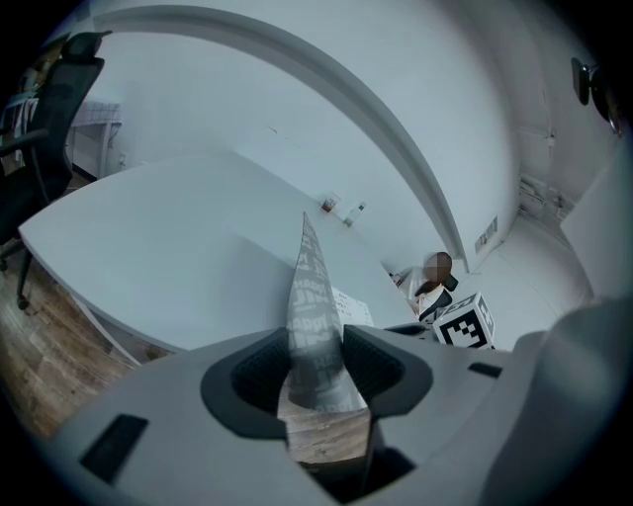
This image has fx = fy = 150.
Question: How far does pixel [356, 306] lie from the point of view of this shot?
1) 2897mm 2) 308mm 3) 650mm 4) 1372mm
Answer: 2

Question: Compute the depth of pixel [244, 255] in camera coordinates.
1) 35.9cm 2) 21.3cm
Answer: 2

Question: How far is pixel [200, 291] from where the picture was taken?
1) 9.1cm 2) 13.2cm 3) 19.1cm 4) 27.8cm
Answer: 2

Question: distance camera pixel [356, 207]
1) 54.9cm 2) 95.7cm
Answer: 2

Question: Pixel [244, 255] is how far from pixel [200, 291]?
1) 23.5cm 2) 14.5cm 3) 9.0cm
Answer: 3

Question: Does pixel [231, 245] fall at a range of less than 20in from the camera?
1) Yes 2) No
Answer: 1

